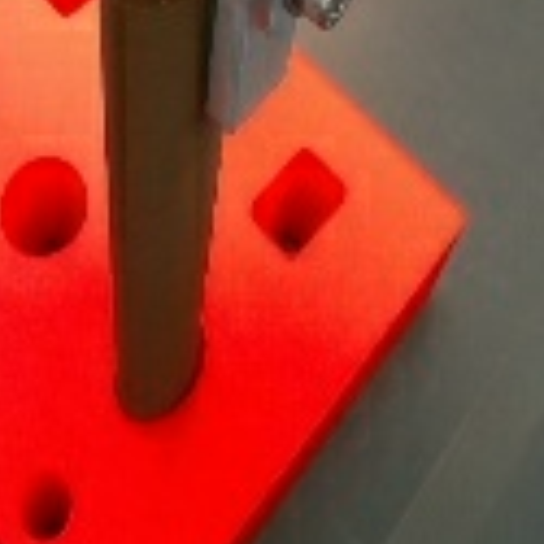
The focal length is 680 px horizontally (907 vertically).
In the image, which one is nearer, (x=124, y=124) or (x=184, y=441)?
(x=124, y=124)

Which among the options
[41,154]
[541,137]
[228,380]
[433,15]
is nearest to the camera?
[228,380]

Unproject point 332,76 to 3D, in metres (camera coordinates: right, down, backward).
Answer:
(0.032, -0.078, -0.369)

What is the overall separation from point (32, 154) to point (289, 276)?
4.32 inches

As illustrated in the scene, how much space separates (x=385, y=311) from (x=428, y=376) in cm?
5.8

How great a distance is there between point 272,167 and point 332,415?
7.6cm

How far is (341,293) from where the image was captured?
0.263m

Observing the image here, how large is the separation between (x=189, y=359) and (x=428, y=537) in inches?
4.73

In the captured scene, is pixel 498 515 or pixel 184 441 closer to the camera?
pixel 184 441

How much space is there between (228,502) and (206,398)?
0.089 ft

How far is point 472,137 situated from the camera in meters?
0.363

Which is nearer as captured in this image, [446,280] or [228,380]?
[228,380]

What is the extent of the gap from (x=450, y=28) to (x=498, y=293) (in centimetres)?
12.4

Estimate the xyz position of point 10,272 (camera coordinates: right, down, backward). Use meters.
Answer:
(-0.098, 0.001, -0.246)

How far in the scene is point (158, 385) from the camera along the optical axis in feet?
0.712

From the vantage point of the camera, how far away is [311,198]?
0.297 metres

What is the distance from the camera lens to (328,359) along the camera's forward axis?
252 millimetres

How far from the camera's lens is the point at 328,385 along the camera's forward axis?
0.248m

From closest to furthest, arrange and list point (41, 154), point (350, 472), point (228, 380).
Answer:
point (228, 380)
point (41, 154)
point (350, 472)

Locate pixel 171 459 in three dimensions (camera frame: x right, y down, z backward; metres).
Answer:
(-0.034, 0.046, -0.230)

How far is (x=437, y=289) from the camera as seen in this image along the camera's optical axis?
1.072 ft

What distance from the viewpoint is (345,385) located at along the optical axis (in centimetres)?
25.0

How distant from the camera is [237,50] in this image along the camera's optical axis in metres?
0.119
